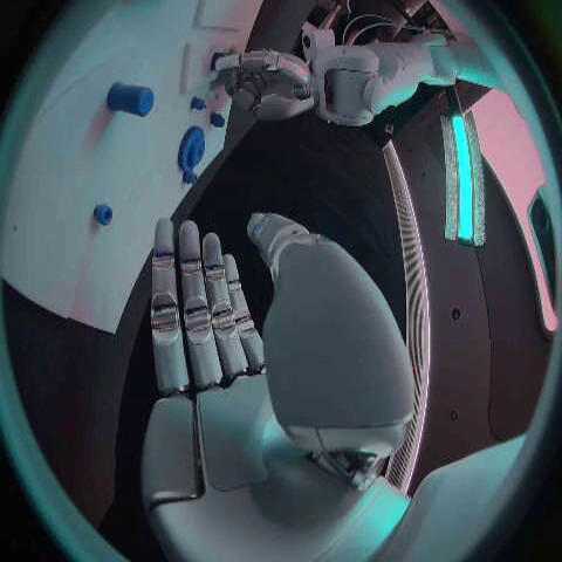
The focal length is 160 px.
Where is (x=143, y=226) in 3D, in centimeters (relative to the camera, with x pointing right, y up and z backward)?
(-18.5, 6.0, -16.8)

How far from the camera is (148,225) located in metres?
0.179

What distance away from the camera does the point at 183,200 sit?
0.885 ft

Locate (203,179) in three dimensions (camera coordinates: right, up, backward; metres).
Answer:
(-0.176, 0.194, -0.326)

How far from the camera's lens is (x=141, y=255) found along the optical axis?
18.4 cm

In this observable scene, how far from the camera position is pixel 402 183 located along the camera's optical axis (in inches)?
64.76

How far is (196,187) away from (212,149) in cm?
7.9

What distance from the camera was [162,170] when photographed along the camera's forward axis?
16.0 cm

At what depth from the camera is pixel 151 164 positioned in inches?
5.29

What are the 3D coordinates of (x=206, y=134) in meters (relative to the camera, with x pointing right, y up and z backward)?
(-0.130, 0.218, -0.228)

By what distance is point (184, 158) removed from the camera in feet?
0.607

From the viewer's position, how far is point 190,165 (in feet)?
0.672

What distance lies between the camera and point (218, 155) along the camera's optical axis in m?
0.340
